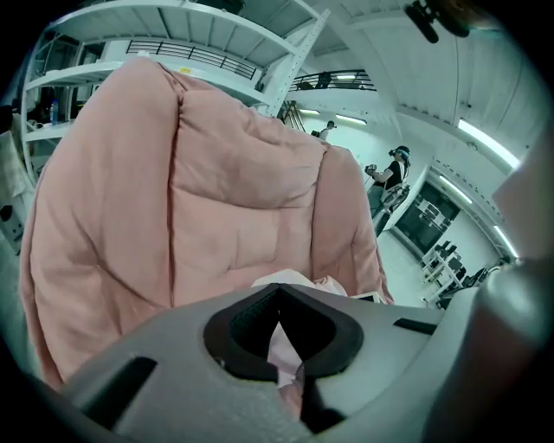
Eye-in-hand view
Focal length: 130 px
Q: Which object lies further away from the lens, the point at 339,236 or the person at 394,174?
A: the person at 394,174
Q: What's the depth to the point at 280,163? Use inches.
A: 9.8 inches
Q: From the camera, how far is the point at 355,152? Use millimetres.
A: 3362 millimetres
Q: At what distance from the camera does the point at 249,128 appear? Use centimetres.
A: 20.6 centimetres
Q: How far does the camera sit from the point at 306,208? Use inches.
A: 13.7 inches
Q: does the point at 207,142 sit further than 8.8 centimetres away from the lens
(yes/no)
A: yes
